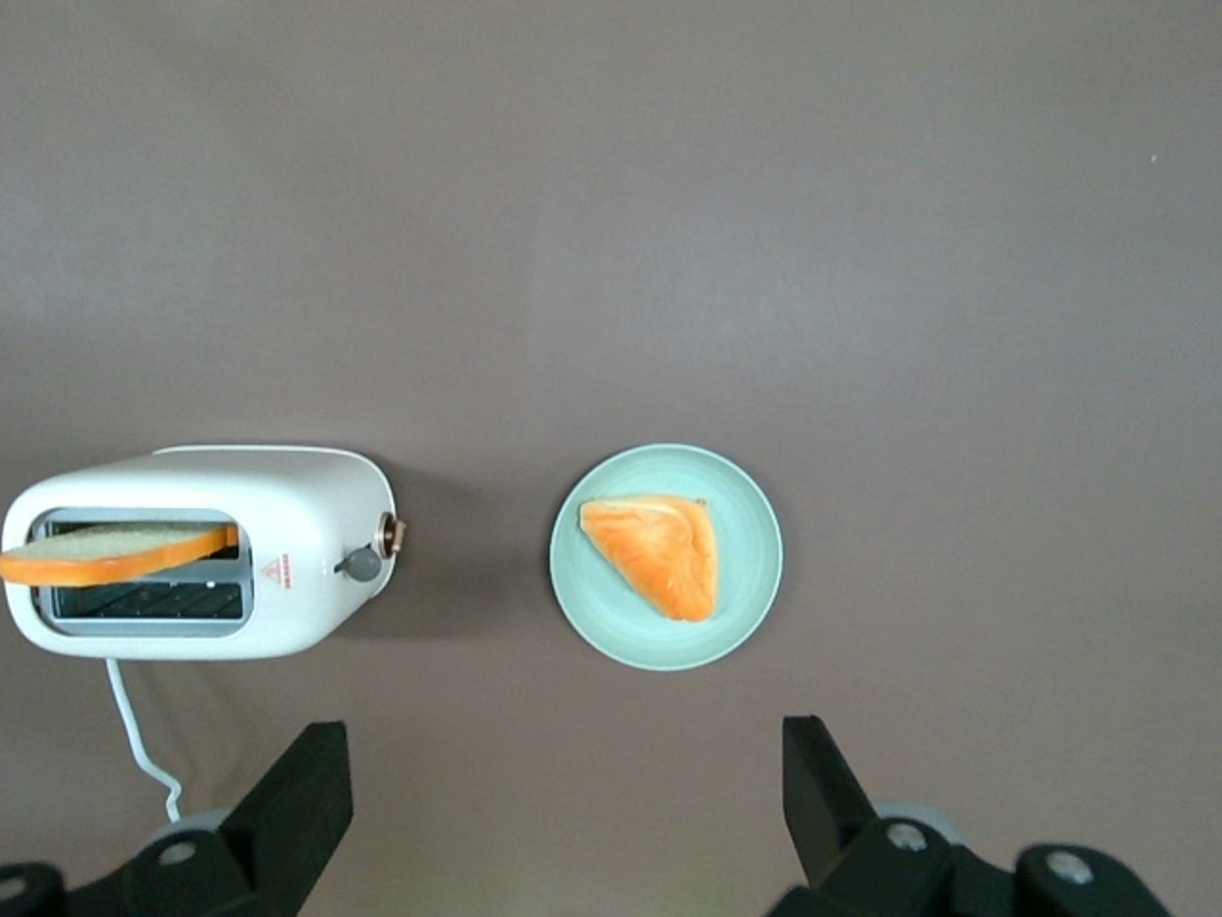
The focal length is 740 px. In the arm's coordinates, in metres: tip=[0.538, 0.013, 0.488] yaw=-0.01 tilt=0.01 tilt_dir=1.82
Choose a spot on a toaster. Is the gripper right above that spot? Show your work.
Toaster: pixel (316, 530)
Where the gripper would land: (612, 458)
Gap right in the image ≈ -0.198 m
Gap up in the image ≈ -0.028 m
Image right, in the arm's axes = (cos(yaw), sin(yaw)) = (cos(-0.01), sin(-0.01)) = (1.000, -0.010)
Image up, in the arm's axes = (-sin(yaw), cos(yaw)) = (0.010, 1.000)
Move = gap right * image right + gap up * image up = -0.198 * (1.000, -0.010) + (-0.028) * (0.010, 1.000) = (-0.198, -0.026) m
Goal = tip + move = (0.538, 0.013) + (-0.198, -0.026) = (0.340, -0.013) m
Distance to move = sqrt((-0.198)^2 + (-0.026)^2) = 0.200 m
Lined up (within 0.02 m)? 0.200 >= 0.02, so no
